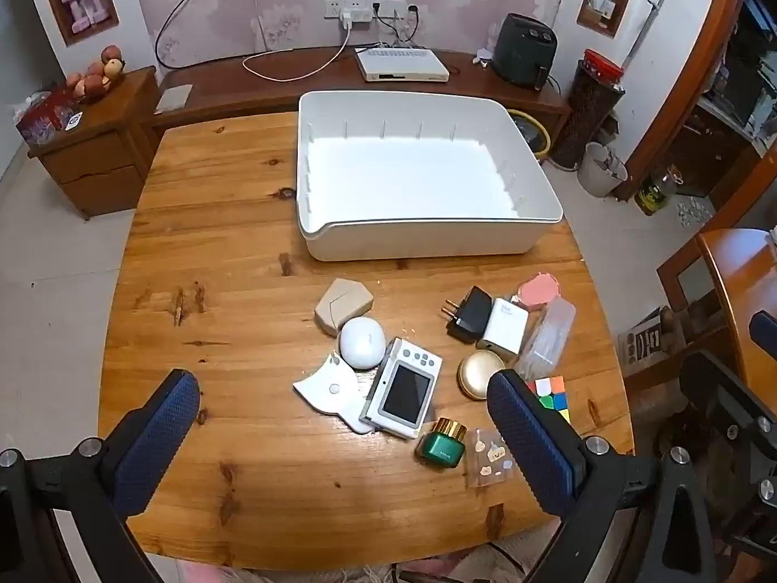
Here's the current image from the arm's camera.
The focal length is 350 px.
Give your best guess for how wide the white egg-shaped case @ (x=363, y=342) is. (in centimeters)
Around 4.6 cm
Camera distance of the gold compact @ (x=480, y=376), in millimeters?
Around 320 mm
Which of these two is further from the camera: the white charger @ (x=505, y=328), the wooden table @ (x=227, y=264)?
The wooden table
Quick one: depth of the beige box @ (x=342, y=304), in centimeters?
Around 34.7 cm
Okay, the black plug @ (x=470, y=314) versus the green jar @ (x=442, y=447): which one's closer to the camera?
The green jar
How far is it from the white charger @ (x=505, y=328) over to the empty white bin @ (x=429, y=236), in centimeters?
Around 12.8 cm
